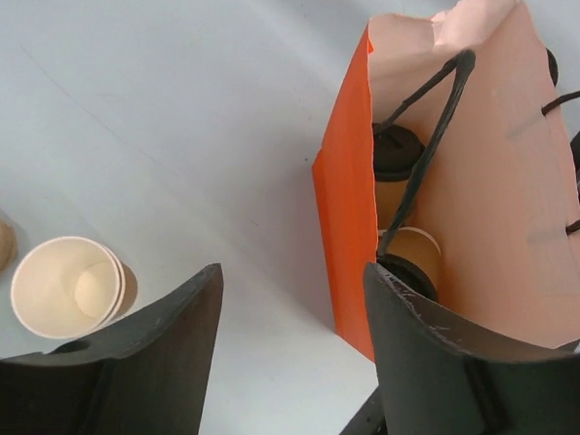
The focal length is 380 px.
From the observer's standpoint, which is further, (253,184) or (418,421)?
(253,184)

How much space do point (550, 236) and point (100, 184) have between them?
45.0 centimetres

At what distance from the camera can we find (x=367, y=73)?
0.220 metres

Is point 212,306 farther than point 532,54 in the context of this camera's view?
No

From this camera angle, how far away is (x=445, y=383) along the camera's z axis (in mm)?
67

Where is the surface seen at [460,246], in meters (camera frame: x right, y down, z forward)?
(0.158, 0.027, 0.349)

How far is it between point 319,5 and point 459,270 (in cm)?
41.6

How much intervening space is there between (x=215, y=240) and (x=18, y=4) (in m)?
0.404

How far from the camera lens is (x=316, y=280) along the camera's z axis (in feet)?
1.487

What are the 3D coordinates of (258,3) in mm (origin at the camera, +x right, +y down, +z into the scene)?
(-45, -299, 530)

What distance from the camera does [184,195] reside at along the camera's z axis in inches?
18.10

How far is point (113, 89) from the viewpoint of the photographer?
18.94 inches

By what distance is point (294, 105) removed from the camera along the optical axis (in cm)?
50.1

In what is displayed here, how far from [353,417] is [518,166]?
1.059 feet

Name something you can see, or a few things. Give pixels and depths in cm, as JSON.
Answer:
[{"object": "bag", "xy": [345, 211], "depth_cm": 30.0}]

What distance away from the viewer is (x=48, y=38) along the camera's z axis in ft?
1.604

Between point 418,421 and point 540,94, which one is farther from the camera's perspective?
point 540,94

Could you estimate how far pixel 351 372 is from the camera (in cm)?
43.4
